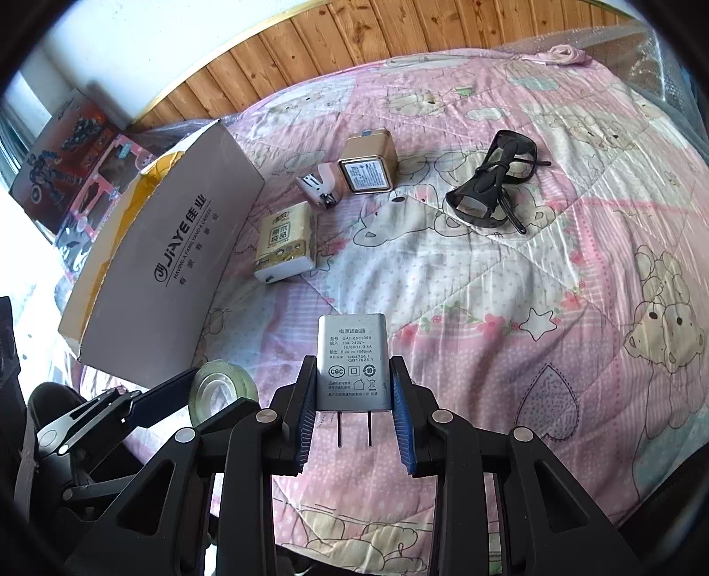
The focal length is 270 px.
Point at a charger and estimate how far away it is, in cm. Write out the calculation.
Position in the image: (352, 359)
Opposite edges: (317, 380), (389, 379)
Size in pixels = sqrt((389 - 317)^2 + (380 - 379)^2) = 72 px
Real size ≈ 2.9 cm
Distance from the camera = focal length * real size / size in pixels = 270 * 2.9 / 72 = 10.9 cm
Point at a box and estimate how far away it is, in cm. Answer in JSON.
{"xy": [177, 266], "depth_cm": 23.2}
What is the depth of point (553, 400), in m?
0.13
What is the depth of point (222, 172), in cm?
27.7
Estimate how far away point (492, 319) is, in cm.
16.7
